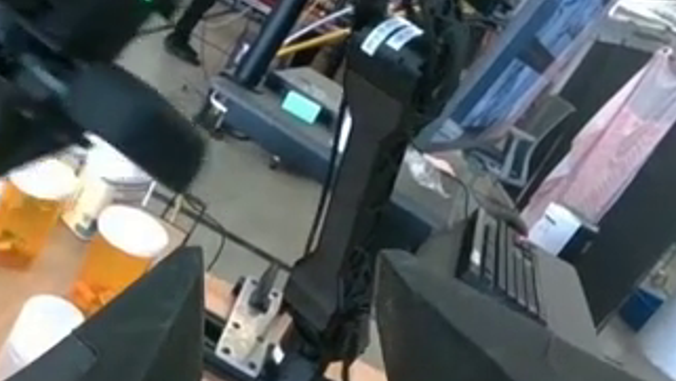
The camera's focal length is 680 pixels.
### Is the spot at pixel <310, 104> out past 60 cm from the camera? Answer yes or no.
yes

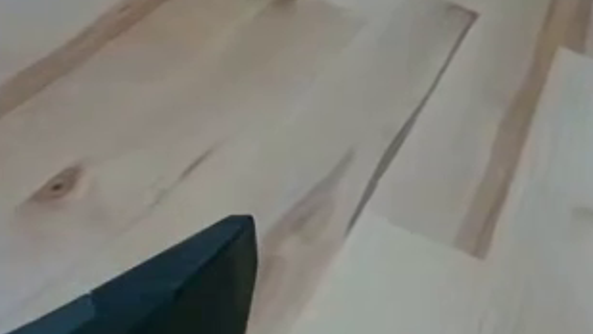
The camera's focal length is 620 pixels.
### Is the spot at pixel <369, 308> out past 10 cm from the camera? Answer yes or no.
yes

